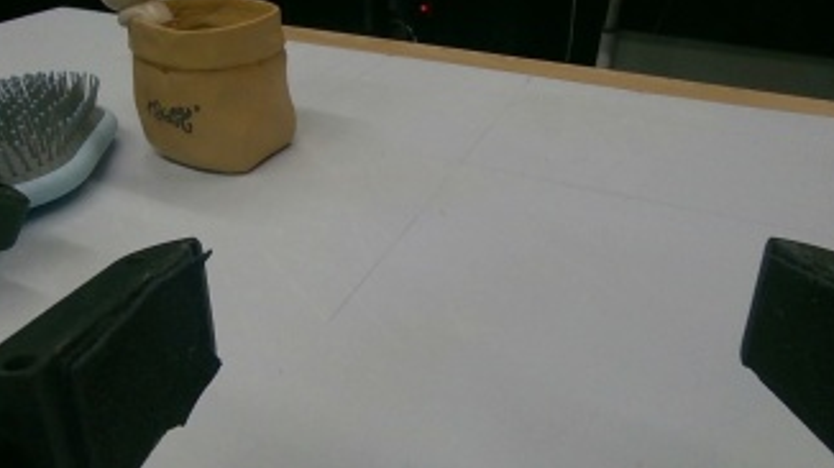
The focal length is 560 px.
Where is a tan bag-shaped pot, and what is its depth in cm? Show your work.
Position in the image: (211, 83)
Edges: (134, 94), (286, 72)
Apparent span = sqrt((286 - 134)**2 + (94 - 72)**2) = 154 px
Actual span ~ 8.0 cm
Distance = focal length * actual span / apparent span = 560 * 8.0 / 154 = 29.1 cm
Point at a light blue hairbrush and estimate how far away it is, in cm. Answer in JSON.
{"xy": [24, 134], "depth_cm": 28.1}
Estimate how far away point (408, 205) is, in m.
0.275
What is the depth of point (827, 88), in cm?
145.3
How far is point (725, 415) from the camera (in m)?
0.177
